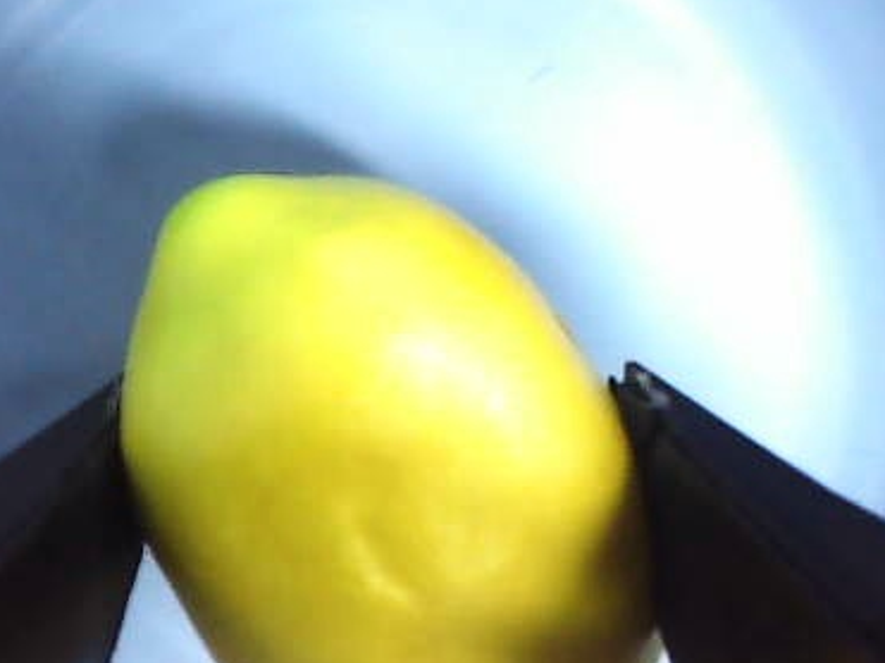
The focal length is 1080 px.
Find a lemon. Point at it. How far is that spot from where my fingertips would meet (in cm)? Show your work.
Where the fingertips would meet: at (387, 401), depth ≈ 13.3 cm
Lemon: at (373, 442), depth ≈ 10.6 cm
Ahead = object depth - fingertip depth = 10.6 - 13.3 = -2.7 cm
Right of the fingertips ≈ -0.1 cm
Down from the fingertips ≈ -0.1 cm
Straight-line distance = sqrt(ahead^2 + right^2 + down^2) = sqrt((-2.7)^2 + (-0.1)^2 + (-0.1)^2) = 2.7 cm
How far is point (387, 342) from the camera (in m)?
0.109
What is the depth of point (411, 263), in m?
0.115
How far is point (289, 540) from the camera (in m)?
0.106
